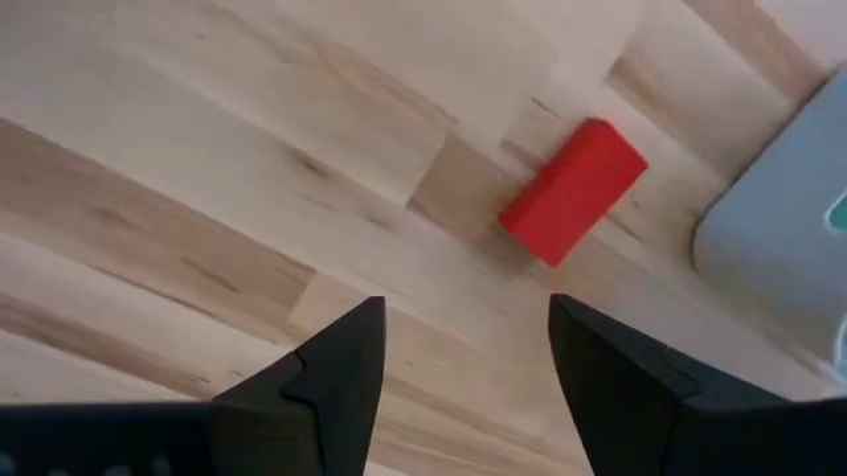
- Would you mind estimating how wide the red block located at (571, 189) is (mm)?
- 33 mm
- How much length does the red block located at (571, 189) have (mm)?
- 61 mm
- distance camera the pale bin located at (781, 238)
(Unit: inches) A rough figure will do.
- 7 in
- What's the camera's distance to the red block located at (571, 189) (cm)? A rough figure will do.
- 18 cm
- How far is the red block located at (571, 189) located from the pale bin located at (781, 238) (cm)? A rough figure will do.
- 8 cm
